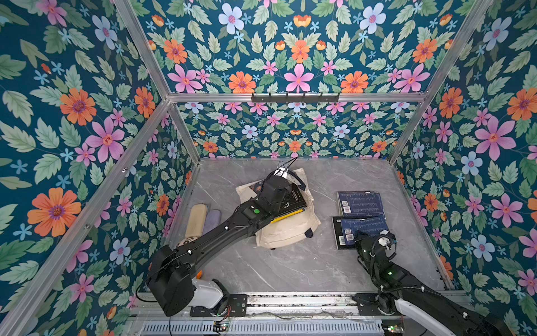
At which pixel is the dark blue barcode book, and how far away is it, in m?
(364, 203), 0.972 m
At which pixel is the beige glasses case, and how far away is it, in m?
(198, 215), 0.954 m
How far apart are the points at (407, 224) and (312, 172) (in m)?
0.525
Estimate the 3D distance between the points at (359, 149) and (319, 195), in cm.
39.8
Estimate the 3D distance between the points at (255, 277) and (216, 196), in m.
0.457
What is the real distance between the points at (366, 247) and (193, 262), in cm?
51.0
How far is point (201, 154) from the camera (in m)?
1.241
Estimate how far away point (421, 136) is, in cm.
102.0
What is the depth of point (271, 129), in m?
1.109
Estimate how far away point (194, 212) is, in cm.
96.2
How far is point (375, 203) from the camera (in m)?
0.970
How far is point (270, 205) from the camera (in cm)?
57.3
